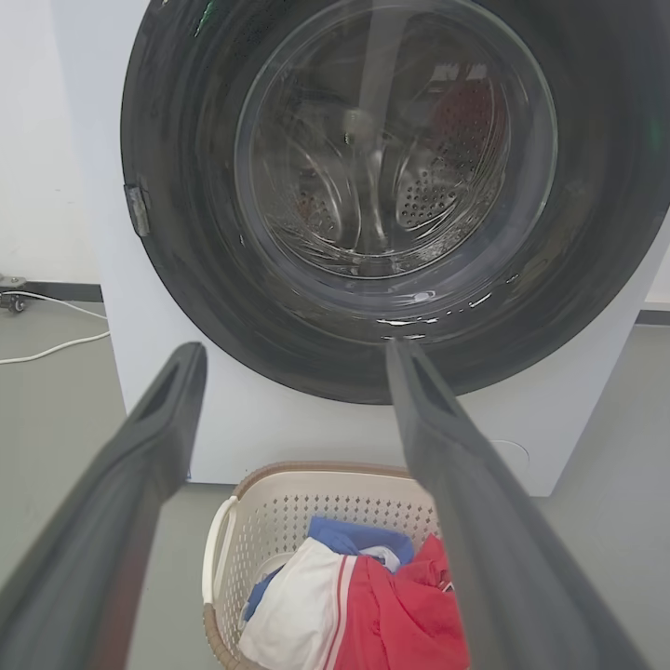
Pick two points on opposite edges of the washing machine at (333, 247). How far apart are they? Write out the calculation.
Actual size ~ 59.4 cm
Edges: (98, 247), (664, 247)
Size in pixels = 664 - 98 = 566 px
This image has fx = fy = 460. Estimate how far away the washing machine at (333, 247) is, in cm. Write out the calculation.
Distance = focal length * actual size / size in pixels = 460 * 59.4 / 566 = 48.3 cm
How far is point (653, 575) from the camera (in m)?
0.603
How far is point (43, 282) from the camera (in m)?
1.173
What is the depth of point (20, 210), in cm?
107.7
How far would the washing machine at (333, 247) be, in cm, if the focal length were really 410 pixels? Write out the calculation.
Distance = focal length * actual size / size in pixels = 410 * 59.4 / 566 = 43.0 cm
